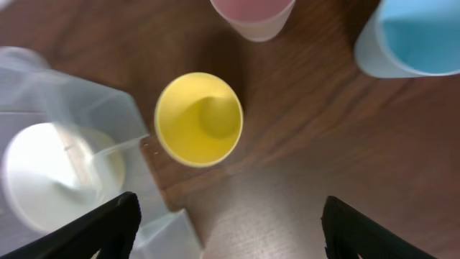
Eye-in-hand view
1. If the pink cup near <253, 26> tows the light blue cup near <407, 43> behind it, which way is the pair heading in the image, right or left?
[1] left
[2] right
1
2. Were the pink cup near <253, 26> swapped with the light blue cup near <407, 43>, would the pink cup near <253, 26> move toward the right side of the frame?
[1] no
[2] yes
2
